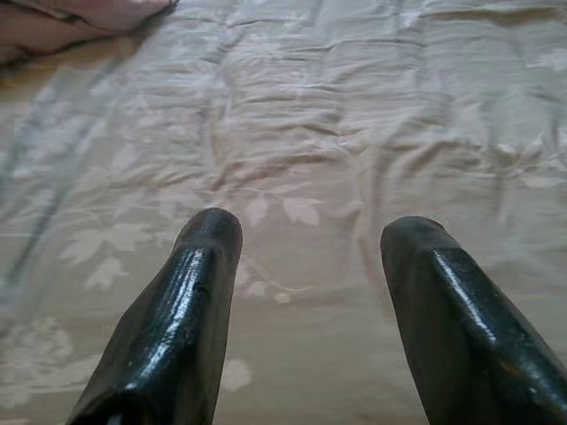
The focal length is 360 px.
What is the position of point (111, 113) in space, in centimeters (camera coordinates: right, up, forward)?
(-20.7, 11.9, 42.2)

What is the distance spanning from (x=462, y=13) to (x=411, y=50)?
15.3cm

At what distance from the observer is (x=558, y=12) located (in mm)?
560

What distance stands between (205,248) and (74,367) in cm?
23.9

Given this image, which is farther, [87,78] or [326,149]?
[87,78]

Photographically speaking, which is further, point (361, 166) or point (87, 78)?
point (87, 78)

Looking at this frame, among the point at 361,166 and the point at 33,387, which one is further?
the point at 361,166

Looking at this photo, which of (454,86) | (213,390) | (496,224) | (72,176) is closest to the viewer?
(213,390)

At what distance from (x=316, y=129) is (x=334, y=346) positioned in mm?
241

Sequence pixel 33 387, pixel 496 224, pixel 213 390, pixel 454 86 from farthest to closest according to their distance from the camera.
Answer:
pixel 454 86, pixel 496 224, pixel 33 387, pixel 213 390

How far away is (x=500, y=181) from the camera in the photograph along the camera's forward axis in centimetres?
34.7

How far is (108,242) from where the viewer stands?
310 millimetres

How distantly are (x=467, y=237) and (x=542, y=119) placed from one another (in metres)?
0.208

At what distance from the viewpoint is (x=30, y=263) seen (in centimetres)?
29.7

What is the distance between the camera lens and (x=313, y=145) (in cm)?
38.5

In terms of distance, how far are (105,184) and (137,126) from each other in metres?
0.092

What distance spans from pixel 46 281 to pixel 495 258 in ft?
1.217

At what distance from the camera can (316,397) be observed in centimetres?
23.6

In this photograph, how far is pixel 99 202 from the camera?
338 mm

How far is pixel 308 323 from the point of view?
0.867 ft

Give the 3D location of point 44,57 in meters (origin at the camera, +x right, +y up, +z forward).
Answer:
(-0.334, 0.218, 0.491)

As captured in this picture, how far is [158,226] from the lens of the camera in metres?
0.320

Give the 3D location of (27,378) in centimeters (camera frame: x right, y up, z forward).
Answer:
(-17.8, -11.5, 24.5)
